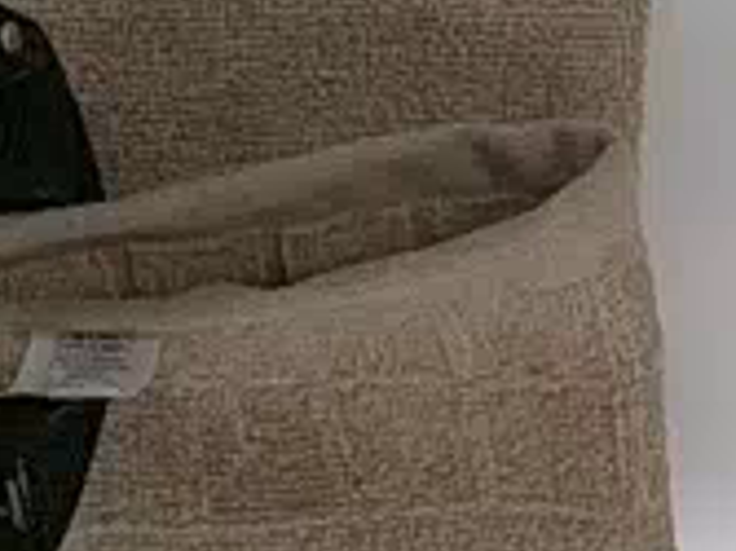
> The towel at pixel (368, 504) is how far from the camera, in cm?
Roughly 22.5 centimeters.
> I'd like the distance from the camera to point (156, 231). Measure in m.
Roughly 0.206 meters.
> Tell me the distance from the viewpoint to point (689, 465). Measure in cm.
Roughly 26.7 centimeters.
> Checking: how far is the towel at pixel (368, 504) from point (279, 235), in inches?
Roughly 2.6 inches.
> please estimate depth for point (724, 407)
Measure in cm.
Roughly 26.4 centimeters.
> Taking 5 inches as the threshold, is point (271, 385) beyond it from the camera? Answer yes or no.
Yes.
